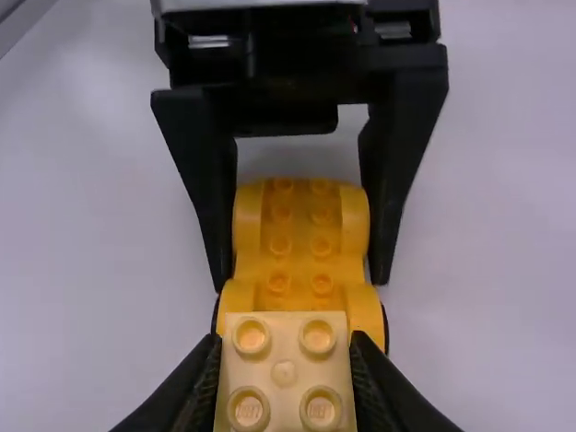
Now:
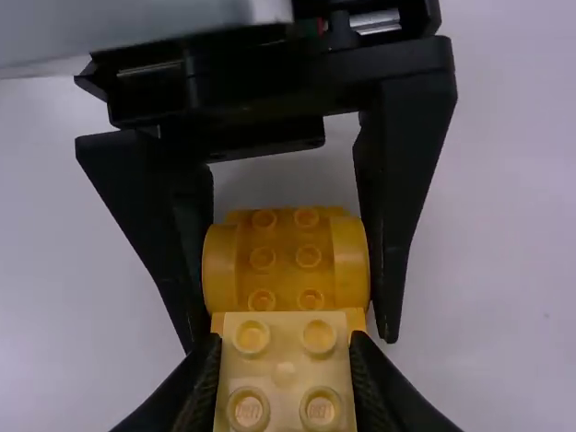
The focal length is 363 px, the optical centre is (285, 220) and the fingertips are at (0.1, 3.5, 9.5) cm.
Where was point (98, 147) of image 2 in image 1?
[170, 100]
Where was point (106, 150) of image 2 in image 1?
[177, 103]
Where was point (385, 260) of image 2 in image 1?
[385, 212]
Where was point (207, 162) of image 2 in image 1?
[236, 137]
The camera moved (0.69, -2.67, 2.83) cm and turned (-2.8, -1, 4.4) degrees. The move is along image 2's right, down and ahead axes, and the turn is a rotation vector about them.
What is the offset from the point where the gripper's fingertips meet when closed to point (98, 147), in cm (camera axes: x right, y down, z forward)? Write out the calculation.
In image 1: (170, 100)
Lens distortion: small
With the camera's turn undone = (170, 100) rotated by (2.8, 1, -4.4) degrees = (165, 90)
Shift in x = 165 - 98 = 67 px
Pixels from centre = 165 - 285 = -120 px
Depth = (focal length × move right - pixels from centre × move ahead) / shift = (363 × 0.69 - (-120) × 2.83) / 67 = (250.47 - (-339.6)) / 67 = 590.07 / 67 = 8.8 cm
Right of the camera = (x - centre x) × depth / focal length = (98 - 285) × 8.8 / 363 = -4.5 cm
Down from the camera = (y - centre y) × depth / focal length = (147 - 220) × 8.8 / 363 = -1.8 cm
From the fingertips = (right, down, depth) - fingertips = (-4.5, -1.8, 8.8) - (0.1, 3.5, 9.5) = (-4.6, -5.3, -0.7) cm
Between the fingers? no
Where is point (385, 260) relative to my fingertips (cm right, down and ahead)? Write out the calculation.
In image 1: (385, 212)
Lens distortion: small
With the camera's turn undone = (385, 212) rotated by (2.8, 1, -4.4) degrees = (391, 186)
Shift in y = 186 - 260 = -74 px
Pixels from centre = 186 - 220 = -34 px
Depth = (focal length × move down - pixels from centre × move ahead) / shift = (363 × (-2.67) - (-34) × 2.83) / (-74) = (-969.21 - (-96.22)) / (-74) = -872.99 / (-74) = 11.8 cm
Right of the camera = (x - centre x) × depth / focal length = (385 - 285) × 11.8 / 363 = 3.3 cm
Down from the camera = (y - centre y) × depth / focal length = (260 - 220) × 11.8 / 363 = 1.3 cm
From the fingertips = (right, down, depth) - fingertips = (3.3, 1.3, 11.8) - (0.1, 3.5, 9.5) = (3.2, -2.2, 2.3) cm
Between the fingers? no
